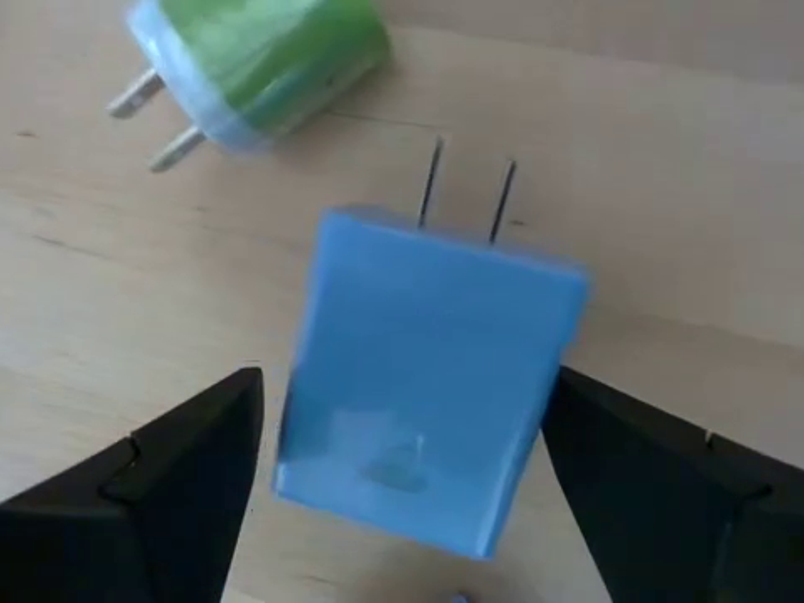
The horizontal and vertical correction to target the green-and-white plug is 2.5 centimeters to the left and 6.1 centimeters up.
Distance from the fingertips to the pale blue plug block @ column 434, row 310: 2.9 centimeters.
